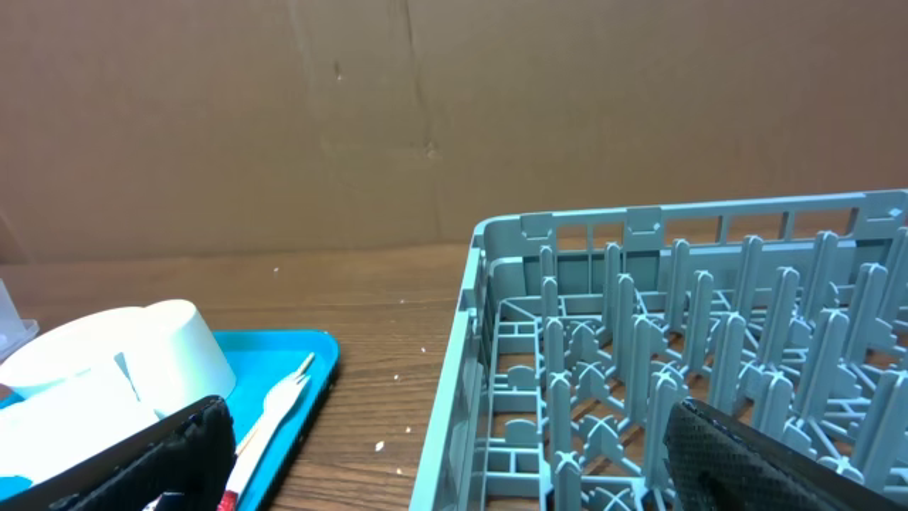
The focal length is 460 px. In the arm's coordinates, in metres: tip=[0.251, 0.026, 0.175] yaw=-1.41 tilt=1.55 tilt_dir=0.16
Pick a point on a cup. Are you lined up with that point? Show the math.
Cup: at (162, 354)
Where the gripper would land if lowered vertically: below the image
Gap right in the image ≈ -0.242 m
Gap up in the image ≈ 0.215 m
Image right, in the arm's axes = (cos(yaw), sin(yaw)) = (cos(-1.41), sin(-1.41)) = (0.160, -0.987)
Image up, in the arm's axes = (-sin(yaw), cos(yaw)) = (0.987, 0.160)
Move = gap right × image right + gap up × image up = -0.242 × (0.160, -0.987) + 0.215 × (0.987, 0.160) = (0.173, 0.273) m
Goal = tip + move = (0.251, 0.026) + (0.173, 0.273) = (0.424, 0.299) m
Distance to move = √(0.173² + 0.273²) = 0.323 m
Lined up (within 0.02 m)? 0.323 ≥ 0.02, so no
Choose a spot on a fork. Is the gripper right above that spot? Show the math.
Fork: at (277, 412)
Where the gripper would land if lowered vertically: below the image
Gap right in the image ≈ -0.159 m
Gap up in the image ≈ 0.200 m
Image right, in the arm's axes = (cos(yaw), sin(yaw)) = (cos(-1.41), sin(-1.41)) = (0.160, -0.987)
Image up, in the arm's axes = (-sin(yaw), cos(yaw)) = (0.987, 0.160)
Move = gap right × image right + gap up × image up = -0.159 × (0.160, -0.987) + 0.200 × (0.987, 0.160) = (0.172, 0.189) m
Goal = tip + move = (0.251, 0.026) + (0.172, 0.189) = (0.423, 0.215) m
Distance to move = √(0.172² + 0.189²) = 0.256 m
Lined up (within 0.02 m)? 0.256 ≥ 0.02, so no
